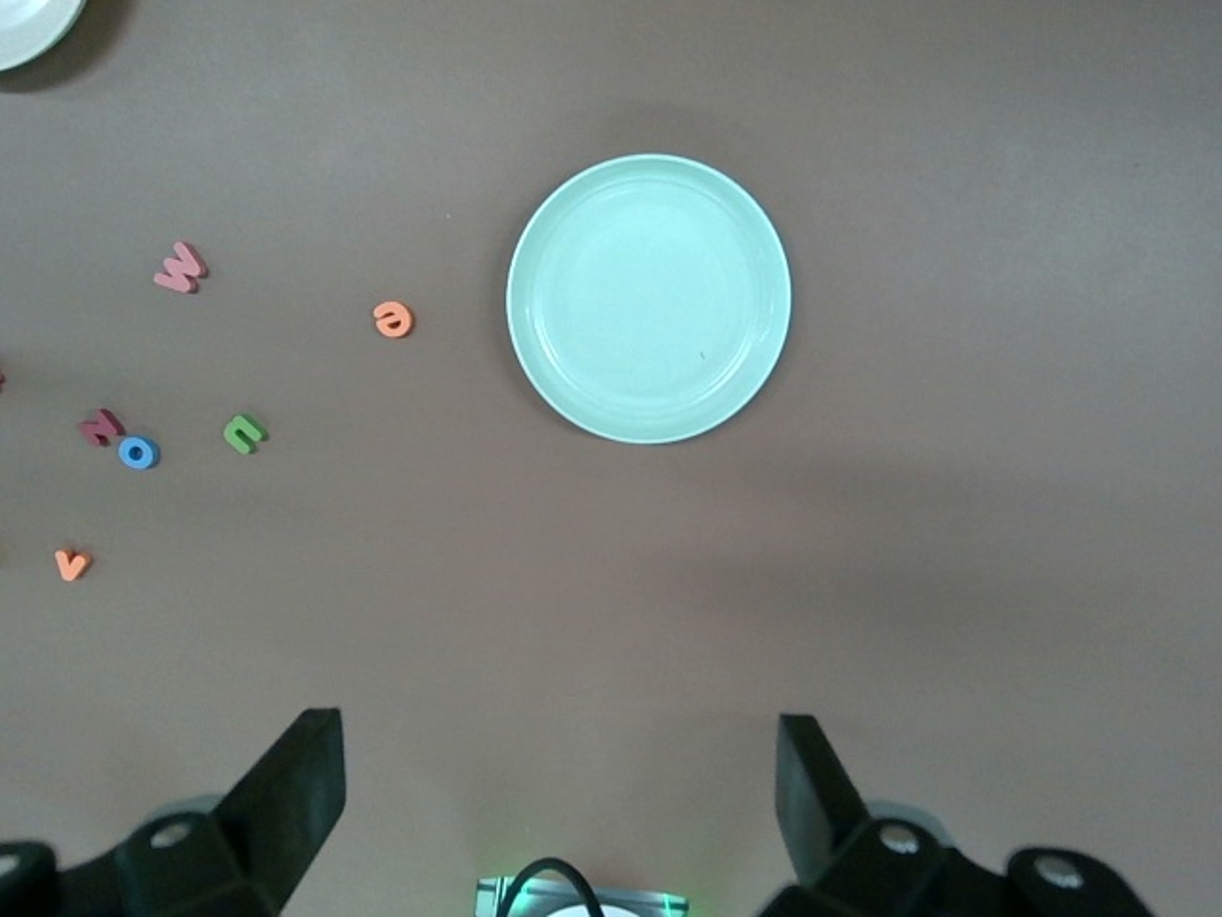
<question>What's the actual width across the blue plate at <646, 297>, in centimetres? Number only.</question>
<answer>19.7</answer>
